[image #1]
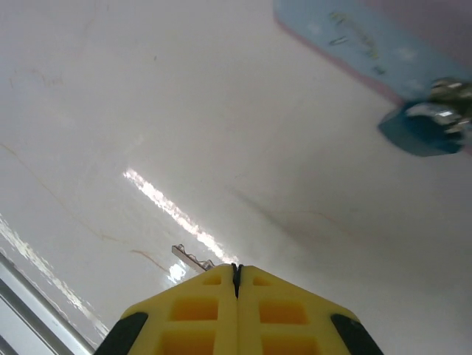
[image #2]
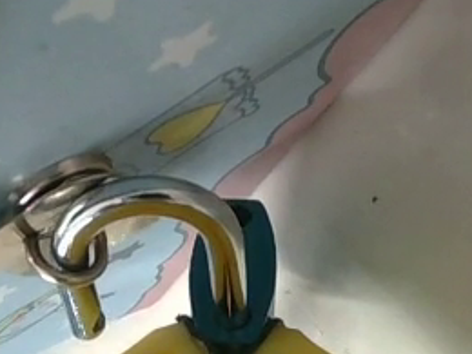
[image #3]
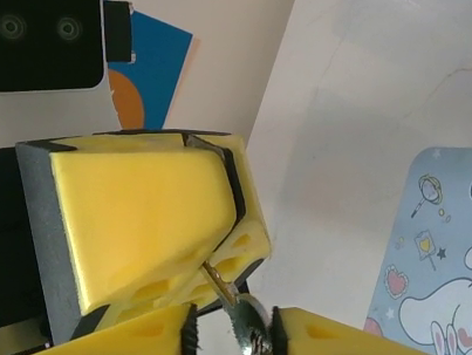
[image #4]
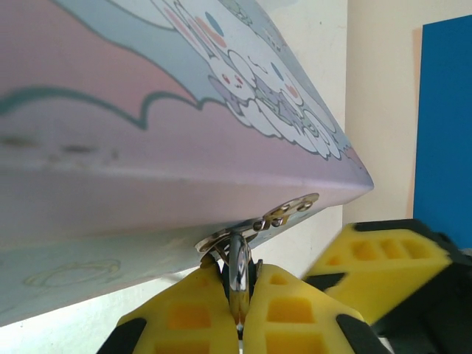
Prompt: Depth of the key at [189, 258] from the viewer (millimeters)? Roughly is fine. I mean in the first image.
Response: I'd estimate 154mm.

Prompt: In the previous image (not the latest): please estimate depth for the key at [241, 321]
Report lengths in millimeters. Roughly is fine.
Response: It's about 96mm away.

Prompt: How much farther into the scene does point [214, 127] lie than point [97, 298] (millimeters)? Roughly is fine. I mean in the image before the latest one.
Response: Point [214, 127] is farther by 729mm.

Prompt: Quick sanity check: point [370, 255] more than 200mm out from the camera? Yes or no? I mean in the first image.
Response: No

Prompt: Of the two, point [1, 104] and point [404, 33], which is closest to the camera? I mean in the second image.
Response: The closer one is point [1, 104].

